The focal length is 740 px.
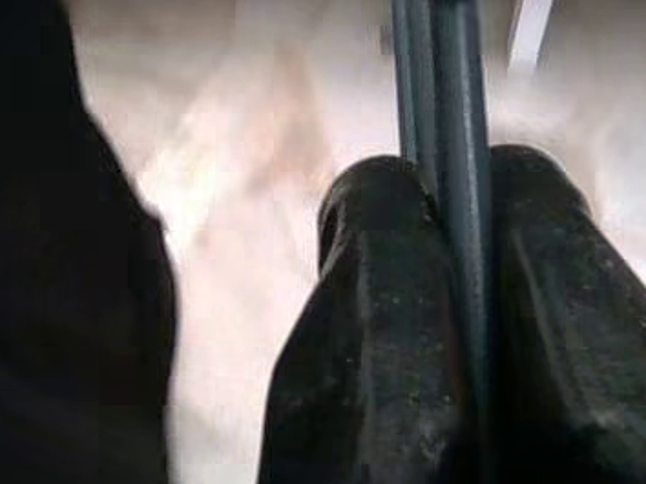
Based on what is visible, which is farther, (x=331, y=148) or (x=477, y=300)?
(x=331, y=148)

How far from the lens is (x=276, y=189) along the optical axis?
37.28 inches

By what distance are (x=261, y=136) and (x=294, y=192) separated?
4.07 inches

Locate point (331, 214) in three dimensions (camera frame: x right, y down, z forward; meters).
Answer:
(0.001, -0.003, 0.080)

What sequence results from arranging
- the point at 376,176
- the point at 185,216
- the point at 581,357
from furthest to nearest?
the point at 185,216, the point at 376,176, the point at 581,357

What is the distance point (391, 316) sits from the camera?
60mm

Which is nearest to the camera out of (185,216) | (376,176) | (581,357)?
(581,357)

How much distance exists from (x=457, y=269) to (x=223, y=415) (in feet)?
2.494

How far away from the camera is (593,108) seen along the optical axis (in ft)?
3.340

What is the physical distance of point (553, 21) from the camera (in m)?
1.112

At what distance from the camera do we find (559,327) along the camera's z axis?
0.198 ft

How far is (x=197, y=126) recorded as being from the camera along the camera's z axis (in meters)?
0.998

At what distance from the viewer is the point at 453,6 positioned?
7.5cm

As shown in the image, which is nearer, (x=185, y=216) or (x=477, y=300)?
(x=477, y=300)

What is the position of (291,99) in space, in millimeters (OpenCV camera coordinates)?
(-44, -201, 1025)

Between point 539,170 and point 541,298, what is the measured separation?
2.2cm

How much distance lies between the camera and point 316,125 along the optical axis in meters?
1.000

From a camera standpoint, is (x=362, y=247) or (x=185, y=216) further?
(x=185, y=216)

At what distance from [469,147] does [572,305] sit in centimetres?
2.1

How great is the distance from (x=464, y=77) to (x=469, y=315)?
0.082ft

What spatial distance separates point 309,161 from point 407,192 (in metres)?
0.898

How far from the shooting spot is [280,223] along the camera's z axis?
0.920 meters

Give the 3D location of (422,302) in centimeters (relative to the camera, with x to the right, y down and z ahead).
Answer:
(0.8, 0.5, 6.2)
